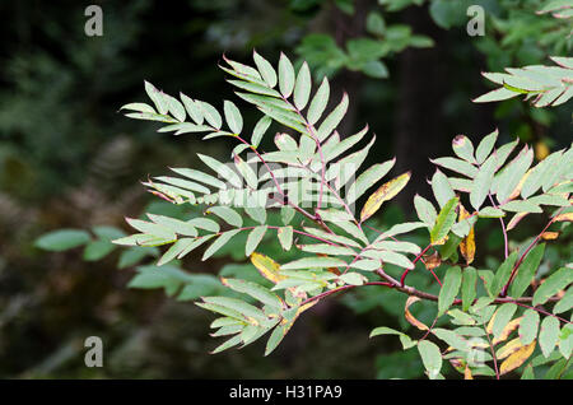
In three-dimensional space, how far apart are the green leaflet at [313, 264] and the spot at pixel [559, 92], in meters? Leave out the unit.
0.253
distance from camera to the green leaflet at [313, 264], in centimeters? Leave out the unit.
70.2
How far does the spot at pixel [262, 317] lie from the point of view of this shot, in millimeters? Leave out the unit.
734
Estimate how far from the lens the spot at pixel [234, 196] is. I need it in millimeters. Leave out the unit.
750
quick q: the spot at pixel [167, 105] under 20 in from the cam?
no
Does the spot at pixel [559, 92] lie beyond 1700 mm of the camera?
no
